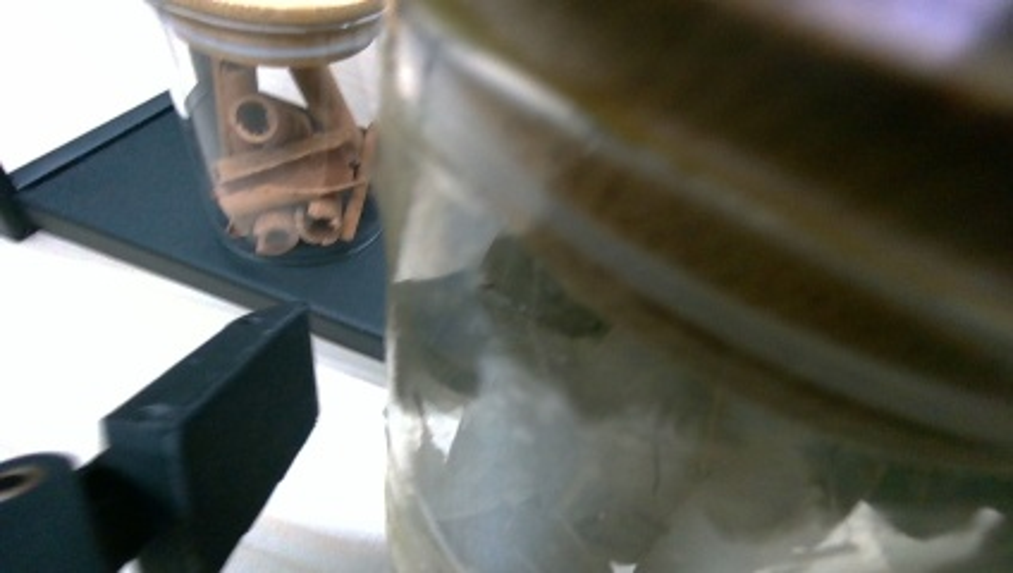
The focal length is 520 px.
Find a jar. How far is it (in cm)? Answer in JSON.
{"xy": [275, 87], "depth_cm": 14.1}
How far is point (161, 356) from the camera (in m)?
0.171
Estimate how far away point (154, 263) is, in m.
0.184
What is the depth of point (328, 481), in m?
0.153
